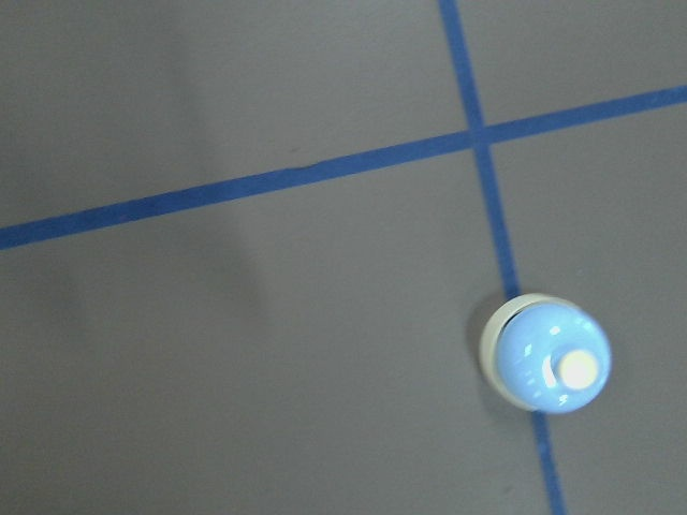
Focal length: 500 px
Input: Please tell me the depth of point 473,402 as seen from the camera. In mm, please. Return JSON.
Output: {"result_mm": 284}
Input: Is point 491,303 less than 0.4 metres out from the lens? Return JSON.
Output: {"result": true}
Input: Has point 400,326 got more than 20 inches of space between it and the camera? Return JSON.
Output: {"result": false}
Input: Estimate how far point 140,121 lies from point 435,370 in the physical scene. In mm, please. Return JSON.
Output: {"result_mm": 201}
